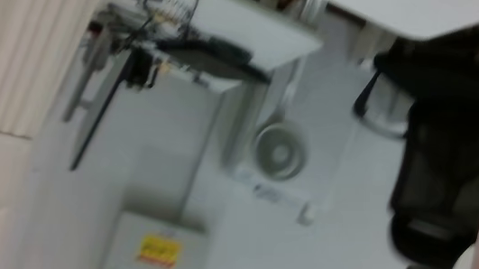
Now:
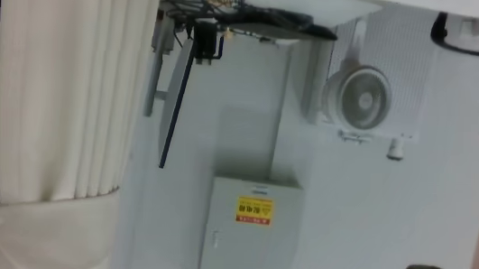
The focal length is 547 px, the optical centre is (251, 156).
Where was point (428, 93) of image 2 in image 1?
[343, 164]
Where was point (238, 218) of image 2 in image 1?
[140, 258]
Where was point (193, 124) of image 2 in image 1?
[110, 154]
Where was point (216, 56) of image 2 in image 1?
[147, 84]
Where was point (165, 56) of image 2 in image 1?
[95, 73]
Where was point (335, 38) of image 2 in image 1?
[269, 82]
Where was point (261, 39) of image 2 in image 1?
[194, 79]
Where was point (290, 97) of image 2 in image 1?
[213, 144]
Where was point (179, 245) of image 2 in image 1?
out of view
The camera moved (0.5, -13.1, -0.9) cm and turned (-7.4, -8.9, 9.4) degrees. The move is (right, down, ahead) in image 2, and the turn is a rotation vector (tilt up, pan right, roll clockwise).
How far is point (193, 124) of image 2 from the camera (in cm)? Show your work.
In image 1: (110, 154)
Lens distortion: small
Without the rotation = (110, 154) rotated by (7.4, 8.9, -9.4) degrees = (193, 100)
Shift in y = 100 - 124 = -24 px
Pixels from centre = 100 - 156 = -56 px
Depth = (focal length * move down - pixels from centre * move ahead) / shift = (547 * (-13.1) - (-56) * (-0.9)) / (-24) = (-7165.7 - 50.4) / (-24) = -7216.1 / (-24) = 300.7 cm
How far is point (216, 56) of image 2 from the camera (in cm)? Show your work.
In image 1: (147, 84)
Lens distortion: small
Without the rotation = (147, 84) rotated by (7.4, 8.9, -9.4) degrees = (215, 24)
Shift in y = 24 - 56 = -32 px
Pixels from centre = 24 - 156 = -132 px
Depth = (focal length * move down - pixels from centre * move ahead) / shift = (547 * (-13.1) - (-132) * (-0.9)) / (-32) = (-7165.7 - 118.8) / (-32) = -7284.5 / (-32) = 227.6 cm
